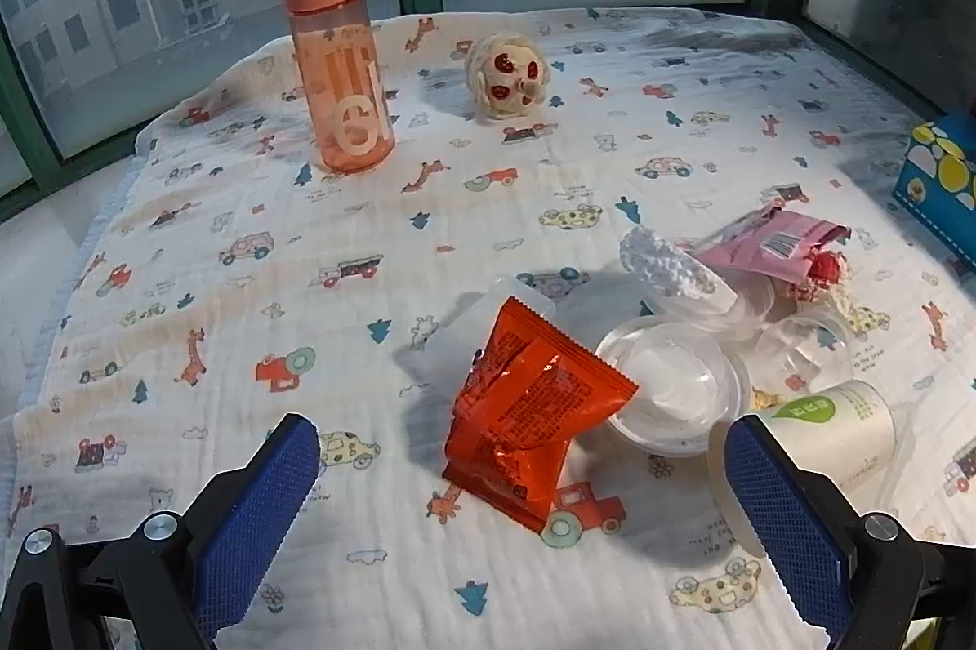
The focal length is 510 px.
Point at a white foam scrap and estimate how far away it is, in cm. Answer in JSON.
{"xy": [670, 264], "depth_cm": 25.9}
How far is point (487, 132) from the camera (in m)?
0.478
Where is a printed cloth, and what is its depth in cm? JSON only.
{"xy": [388, 607], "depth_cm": 20.4}
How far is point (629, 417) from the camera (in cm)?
25.9
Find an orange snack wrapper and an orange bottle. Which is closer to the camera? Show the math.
Orange snack wrapper: at (532, 407), depth ≈ 24.4 cm
Orange bottle: at (335, 51), depth ≈ 36.1 cm
Comparison: 24.4 < 36.1
Answer: orange snack wrapper
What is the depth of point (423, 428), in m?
0.275
